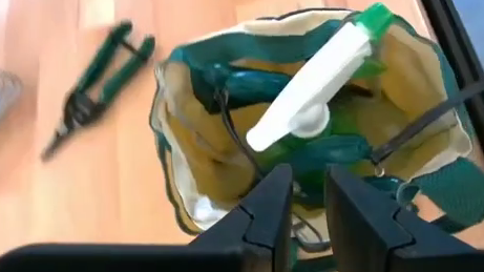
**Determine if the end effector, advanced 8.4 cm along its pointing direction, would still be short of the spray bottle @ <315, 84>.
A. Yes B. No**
B.

